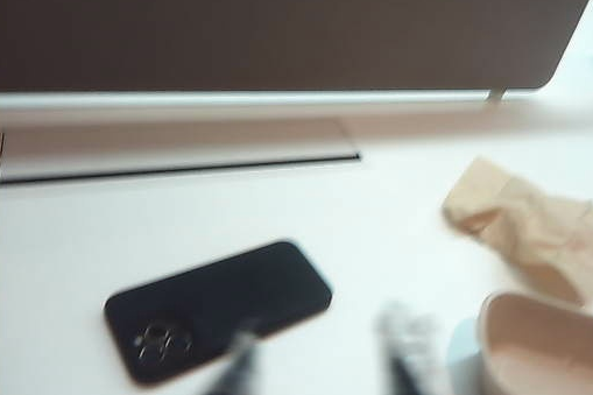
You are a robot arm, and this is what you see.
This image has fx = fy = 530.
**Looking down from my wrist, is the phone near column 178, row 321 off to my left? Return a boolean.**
true

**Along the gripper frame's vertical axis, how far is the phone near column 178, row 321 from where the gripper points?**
221 mm down

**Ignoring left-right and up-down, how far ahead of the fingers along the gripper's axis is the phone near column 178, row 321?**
218 mm

